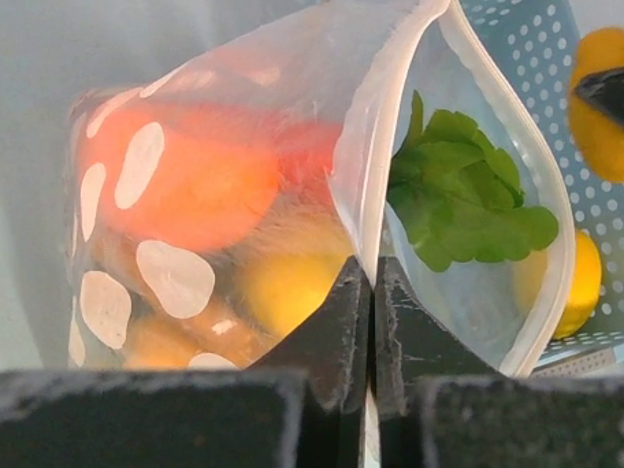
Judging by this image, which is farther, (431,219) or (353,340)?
(431,219)

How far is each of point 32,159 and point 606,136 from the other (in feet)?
1.051

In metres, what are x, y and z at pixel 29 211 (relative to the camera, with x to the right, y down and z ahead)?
(-0.152, -0.013, 0.338)

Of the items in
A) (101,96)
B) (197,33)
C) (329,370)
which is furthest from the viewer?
(197,33)

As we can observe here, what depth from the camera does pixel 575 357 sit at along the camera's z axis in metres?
0.356

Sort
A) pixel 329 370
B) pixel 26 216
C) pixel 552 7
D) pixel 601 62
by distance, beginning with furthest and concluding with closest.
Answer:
pixel 552 7, pixel 26 216, pixel 601 62, pixel 329 370

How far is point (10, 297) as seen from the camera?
0.325 metres

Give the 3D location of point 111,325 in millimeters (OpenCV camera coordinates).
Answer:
(-96, 43, 301)

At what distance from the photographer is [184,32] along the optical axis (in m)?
0.397

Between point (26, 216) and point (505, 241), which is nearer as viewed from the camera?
point (505, 241)

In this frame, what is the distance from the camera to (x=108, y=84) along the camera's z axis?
37.1cm

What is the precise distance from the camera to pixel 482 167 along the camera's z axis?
0.824ft

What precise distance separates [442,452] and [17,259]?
33.8 cm

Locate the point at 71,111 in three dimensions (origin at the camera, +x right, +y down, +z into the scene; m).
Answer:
(-0.139, -0.072, 0.358)

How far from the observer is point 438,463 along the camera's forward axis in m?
0.033

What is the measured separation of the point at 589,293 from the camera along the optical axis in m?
0.400

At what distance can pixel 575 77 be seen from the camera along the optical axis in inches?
12.72

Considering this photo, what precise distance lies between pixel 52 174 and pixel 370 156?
262 mm

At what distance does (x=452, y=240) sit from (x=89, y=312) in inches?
7.25

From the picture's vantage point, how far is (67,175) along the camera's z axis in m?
0.349

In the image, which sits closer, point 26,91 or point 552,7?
point 26,91

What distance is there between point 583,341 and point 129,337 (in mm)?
297

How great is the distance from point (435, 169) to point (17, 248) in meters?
0.225
